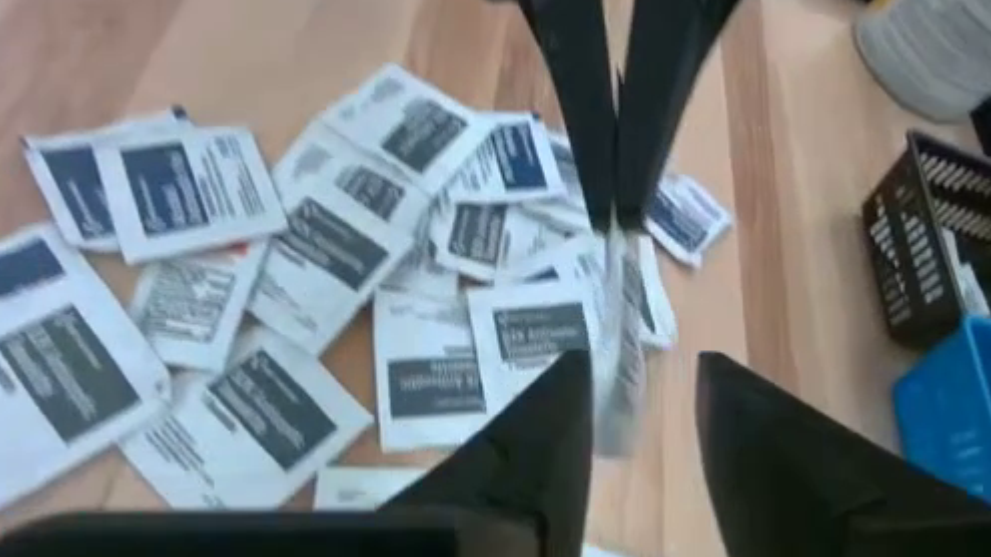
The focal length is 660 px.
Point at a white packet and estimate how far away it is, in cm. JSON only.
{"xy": [265, 421], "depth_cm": 20.3}
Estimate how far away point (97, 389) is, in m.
0.19
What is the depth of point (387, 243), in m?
0.24
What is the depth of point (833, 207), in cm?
37.1
